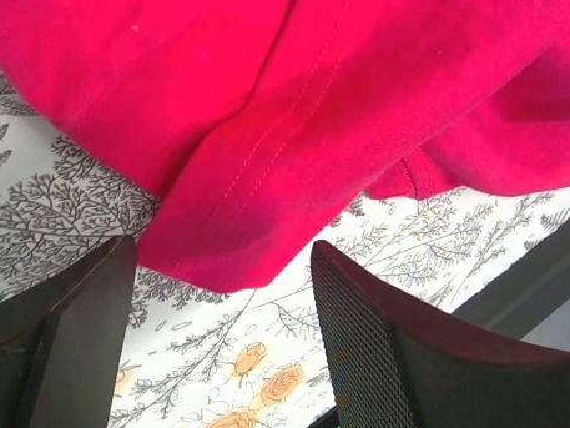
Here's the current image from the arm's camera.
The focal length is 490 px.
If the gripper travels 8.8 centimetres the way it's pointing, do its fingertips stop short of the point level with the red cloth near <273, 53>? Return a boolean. false
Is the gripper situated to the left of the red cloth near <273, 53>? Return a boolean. true
